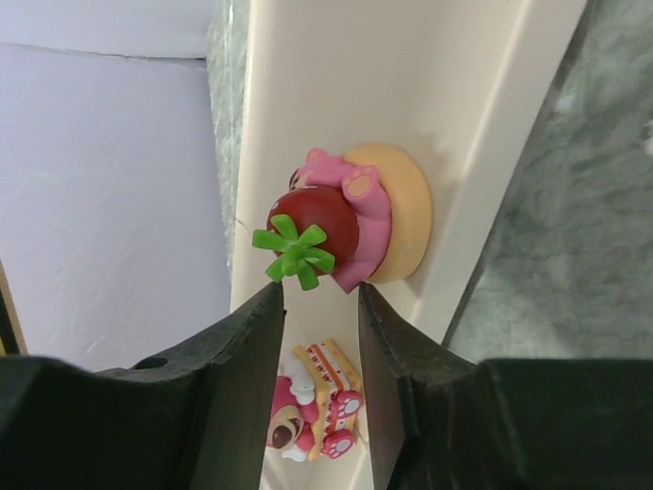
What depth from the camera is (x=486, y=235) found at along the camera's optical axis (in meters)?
0.147

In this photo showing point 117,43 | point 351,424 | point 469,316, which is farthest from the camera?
point 117,43

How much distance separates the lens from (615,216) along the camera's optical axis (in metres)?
0.116

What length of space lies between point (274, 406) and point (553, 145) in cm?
15.9

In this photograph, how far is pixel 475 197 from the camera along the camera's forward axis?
13.4 cm

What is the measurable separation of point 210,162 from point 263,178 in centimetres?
29.7

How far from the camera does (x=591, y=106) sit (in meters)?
0.119

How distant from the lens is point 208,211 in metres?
0.563

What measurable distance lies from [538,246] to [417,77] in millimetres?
74

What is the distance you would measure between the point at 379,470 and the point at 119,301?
1.678ft

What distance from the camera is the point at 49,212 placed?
481 mm

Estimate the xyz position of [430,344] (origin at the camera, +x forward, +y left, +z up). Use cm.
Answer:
(8.8, -2.1, -2.2)

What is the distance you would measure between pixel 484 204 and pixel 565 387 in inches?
4.44

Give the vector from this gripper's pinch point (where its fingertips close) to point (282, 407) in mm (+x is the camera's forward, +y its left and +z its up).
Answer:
(39, 19, -59)

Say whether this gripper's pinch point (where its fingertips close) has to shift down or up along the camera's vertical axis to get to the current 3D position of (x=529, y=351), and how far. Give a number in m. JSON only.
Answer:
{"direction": "down", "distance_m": 0.021}

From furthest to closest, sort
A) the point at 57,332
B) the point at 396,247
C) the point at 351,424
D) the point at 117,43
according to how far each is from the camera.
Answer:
the point at 117,43 > the point at 57,332 > the point at 351,424 > the point at 396,247

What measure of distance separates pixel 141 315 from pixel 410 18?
1.629 ft

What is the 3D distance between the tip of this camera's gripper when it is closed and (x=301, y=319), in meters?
0.121

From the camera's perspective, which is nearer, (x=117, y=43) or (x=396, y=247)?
(x=396, y=247)

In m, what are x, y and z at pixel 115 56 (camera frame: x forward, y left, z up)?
(0.529, 0.292, 0.249)

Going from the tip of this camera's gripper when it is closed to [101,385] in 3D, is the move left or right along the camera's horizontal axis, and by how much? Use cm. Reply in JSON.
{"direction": "left", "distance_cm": 1.9}

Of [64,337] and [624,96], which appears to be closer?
[624,96]

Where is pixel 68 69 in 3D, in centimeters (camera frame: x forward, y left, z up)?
(50.3, 33.7, 21.9)

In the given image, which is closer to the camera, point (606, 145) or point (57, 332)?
point (606, 145)

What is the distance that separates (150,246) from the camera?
0.528 metres

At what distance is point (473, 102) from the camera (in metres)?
0.123

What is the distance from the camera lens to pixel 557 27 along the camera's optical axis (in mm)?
109
